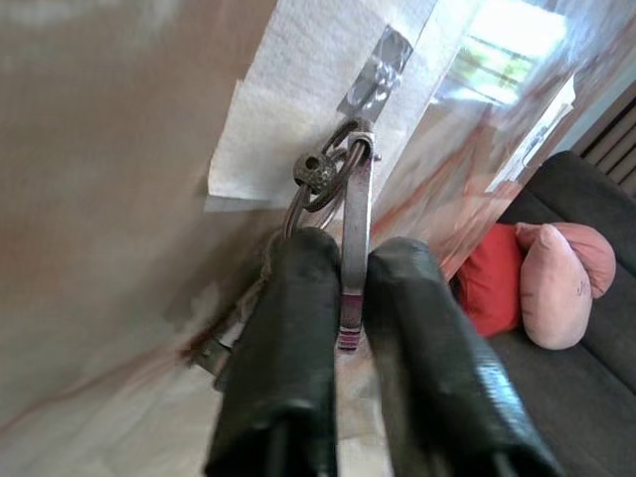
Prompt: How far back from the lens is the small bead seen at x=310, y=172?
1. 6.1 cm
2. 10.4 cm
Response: 2

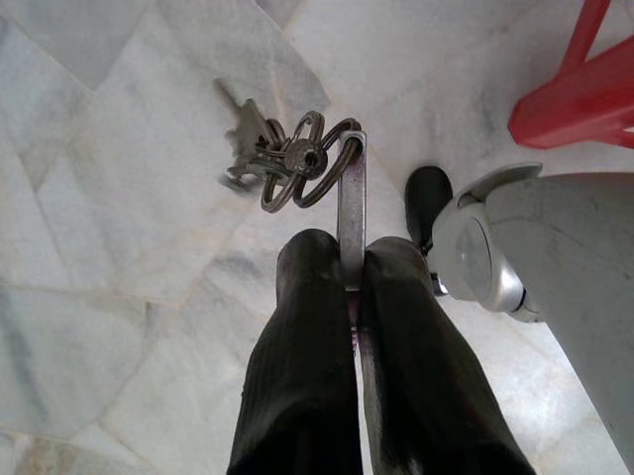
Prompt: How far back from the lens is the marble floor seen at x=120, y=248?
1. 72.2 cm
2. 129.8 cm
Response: 1

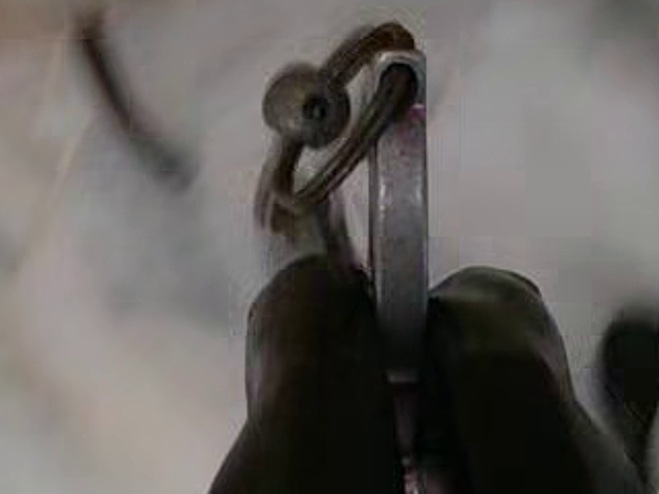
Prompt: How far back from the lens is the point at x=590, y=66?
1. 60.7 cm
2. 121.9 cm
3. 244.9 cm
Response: 1

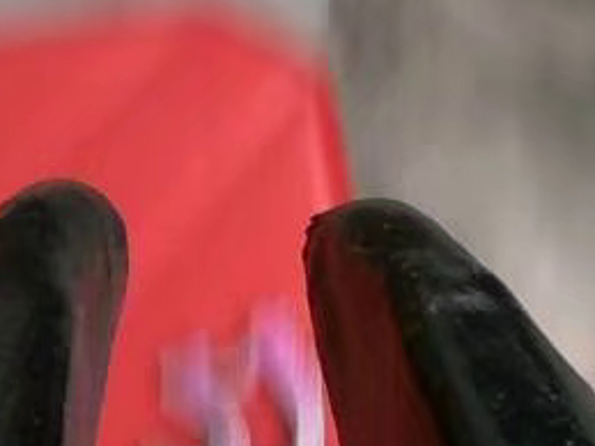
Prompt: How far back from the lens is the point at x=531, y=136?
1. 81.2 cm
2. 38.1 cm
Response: 1

